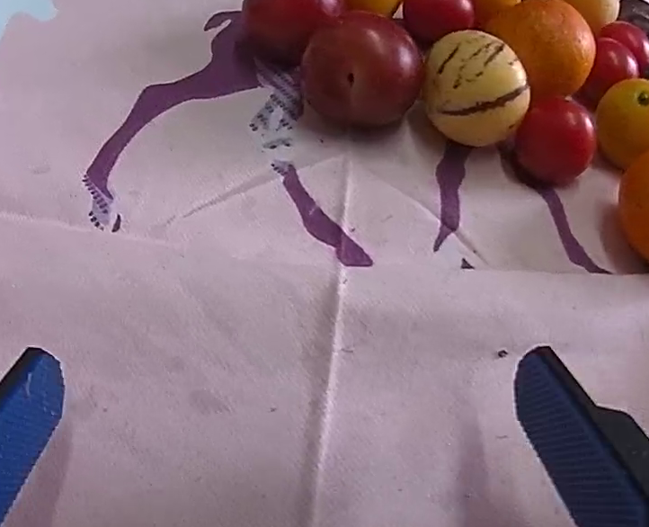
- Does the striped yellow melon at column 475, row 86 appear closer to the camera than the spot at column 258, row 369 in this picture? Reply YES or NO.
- NO
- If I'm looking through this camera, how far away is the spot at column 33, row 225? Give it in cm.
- Roughly 15.2 centimeters
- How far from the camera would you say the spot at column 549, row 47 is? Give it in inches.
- Roughly 6.9 inches
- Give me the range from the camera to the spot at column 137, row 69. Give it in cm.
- Roughly 19.6 centimeters
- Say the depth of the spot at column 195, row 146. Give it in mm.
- Roughly 178 millimeters
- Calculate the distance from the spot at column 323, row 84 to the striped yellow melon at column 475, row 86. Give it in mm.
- Roughly 50 millimeters
